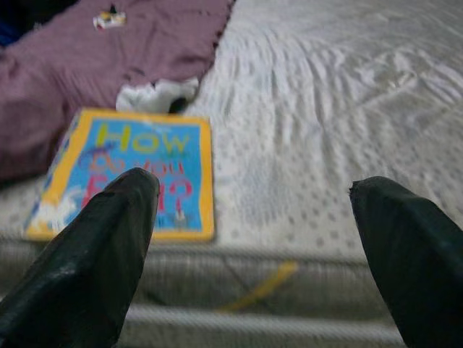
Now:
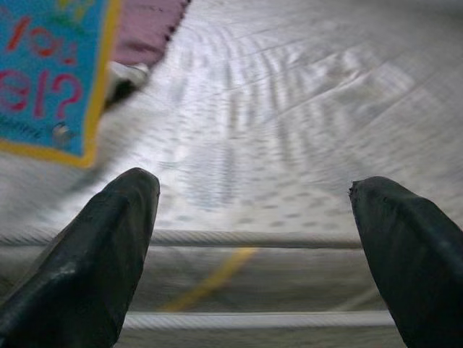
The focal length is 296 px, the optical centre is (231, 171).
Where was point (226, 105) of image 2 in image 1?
[272, 117]
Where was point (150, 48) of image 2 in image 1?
[200, 58]
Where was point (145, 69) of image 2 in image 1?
[196, 82]
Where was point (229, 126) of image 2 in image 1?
[274, 140]
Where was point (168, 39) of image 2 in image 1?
[216, 45]
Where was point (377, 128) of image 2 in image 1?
[424, 142]
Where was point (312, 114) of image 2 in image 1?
[357, 126]
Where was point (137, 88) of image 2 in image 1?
[189, 102]
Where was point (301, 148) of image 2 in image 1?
[344, 163]
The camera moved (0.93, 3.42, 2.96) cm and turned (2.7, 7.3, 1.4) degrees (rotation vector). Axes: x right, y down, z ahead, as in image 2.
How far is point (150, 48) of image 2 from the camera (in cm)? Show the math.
In image 1: (200, 58)
Lens distortion: small
With the camera's turn undone = (200, 58) rotated by (-2.7, -7.3, -1.4) degrees = (159, 73)
Disparity in y = 73 - 48 = 25 px
Pixels from centre = 73 - 171 = -98 px
Depth = (focal length * move down - pixels from centre * move ahead) / disparity = (296 * 3.42 - (-98) * 2.96) / 25 = (1012.32 - (-290.08)) / 25 = 1302.4 / 25 = 52.1 cm
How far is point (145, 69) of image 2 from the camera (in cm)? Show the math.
In image 1: (196, 82)
Lens distortion: small
With the camera's turn undone = (196, 82) rotated by (-2.7, -7.3, -1.4) degrees = (156, 96)
Disparity in y = 96 - 69 = 27 px
Pixels from centre = 96 - 171 = -75 px
Depth = (focal length * move down - pixels from centre * move ahead) / disparity = (296 * 3.42 - (-75) * 2.96) / 27 = (1012.32 - (-222)) / 27 = 1234.32 / 27 = 45.7 cm
